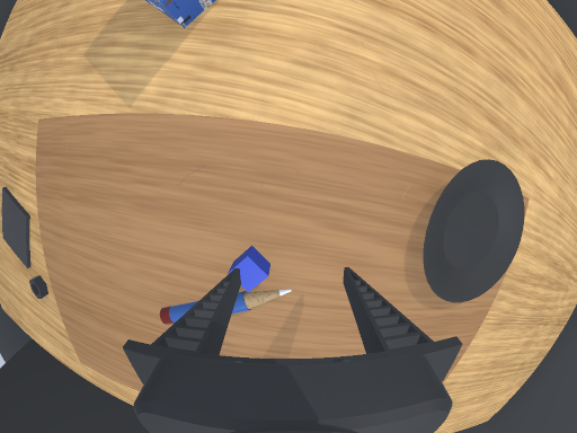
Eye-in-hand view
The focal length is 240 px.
- the nut at [41, 286] camera depth: 21 centimetres.
- camera depth of the marker at [240, 305]: 20 centimetres.
- depth of the block at [251, 268]: 18 centimetres.
- the tile at [19, 227] depth: 20 centimetres.
